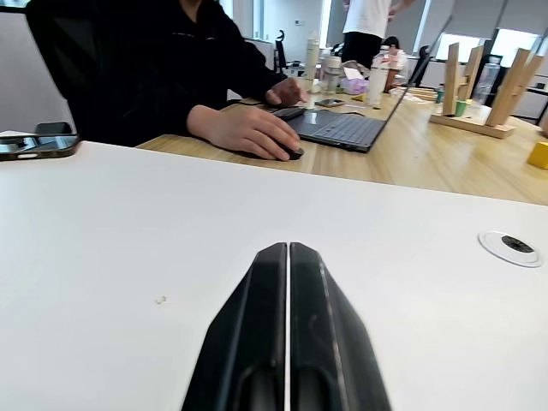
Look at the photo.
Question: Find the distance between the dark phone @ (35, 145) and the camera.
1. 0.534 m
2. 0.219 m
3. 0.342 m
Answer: 3. 0.342 m

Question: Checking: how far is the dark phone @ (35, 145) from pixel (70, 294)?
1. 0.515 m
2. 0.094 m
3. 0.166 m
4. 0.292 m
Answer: 4. 0.292 m

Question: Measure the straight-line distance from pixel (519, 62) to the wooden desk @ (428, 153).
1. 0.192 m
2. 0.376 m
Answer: 2. 0.376 m

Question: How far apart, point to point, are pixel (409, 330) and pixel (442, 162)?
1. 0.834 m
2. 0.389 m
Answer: 2. 0.389 m

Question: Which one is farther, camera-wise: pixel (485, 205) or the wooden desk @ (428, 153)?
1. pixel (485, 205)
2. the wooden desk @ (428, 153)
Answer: 2. the wooden desk @ (428, 153)

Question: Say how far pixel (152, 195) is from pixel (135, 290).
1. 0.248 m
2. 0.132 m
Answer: 2. 0.132 m

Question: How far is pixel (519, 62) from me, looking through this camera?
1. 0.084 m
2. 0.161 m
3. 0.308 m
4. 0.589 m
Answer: 4. 0.589 m

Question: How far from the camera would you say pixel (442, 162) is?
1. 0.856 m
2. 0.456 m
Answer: 2. 0.456 m

